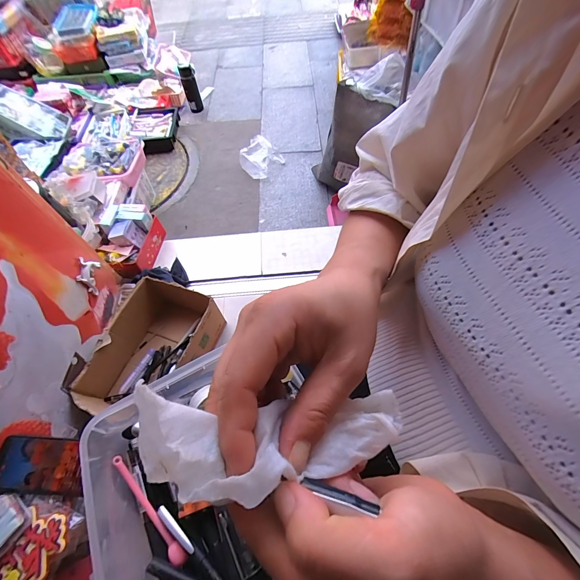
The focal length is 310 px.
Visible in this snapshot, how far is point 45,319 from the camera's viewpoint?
606 millimetres

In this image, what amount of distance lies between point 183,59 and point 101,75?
43.8cm

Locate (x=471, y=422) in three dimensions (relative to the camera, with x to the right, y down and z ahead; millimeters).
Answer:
(132, 97, 224)

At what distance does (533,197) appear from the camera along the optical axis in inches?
6.38

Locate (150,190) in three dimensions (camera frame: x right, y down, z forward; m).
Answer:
(-0.563, -0.401, 1.236)

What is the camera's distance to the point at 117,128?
1399 millimetres

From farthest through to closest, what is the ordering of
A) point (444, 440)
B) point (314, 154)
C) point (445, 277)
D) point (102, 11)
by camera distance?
1. point (102, 11)
2. point (314, 154)
3. point (444, 440)
4. point (445, 277)

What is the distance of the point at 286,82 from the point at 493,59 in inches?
72.77

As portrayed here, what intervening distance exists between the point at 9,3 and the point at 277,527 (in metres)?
2.420

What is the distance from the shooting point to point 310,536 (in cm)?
11.6

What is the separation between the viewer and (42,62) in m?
1.597

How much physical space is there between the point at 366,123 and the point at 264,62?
1261 mm

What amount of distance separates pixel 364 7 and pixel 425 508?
92.51 inches

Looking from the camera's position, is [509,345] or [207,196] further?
[207,196]

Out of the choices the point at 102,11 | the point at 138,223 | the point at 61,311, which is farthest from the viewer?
the point at 102,11

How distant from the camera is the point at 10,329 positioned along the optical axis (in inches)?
21.07

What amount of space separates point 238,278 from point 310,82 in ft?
4.628

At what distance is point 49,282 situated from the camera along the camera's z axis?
62.5 centimetres

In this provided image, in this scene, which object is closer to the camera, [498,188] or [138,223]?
[498,188]

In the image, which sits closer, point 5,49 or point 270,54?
point 5,49

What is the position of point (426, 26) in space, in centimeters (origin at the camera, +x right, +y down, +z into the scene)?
(47.0, -90.6, 105.9)

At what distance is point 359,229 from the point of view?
267mm

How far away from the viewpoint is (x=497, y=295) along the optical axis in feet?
0.559
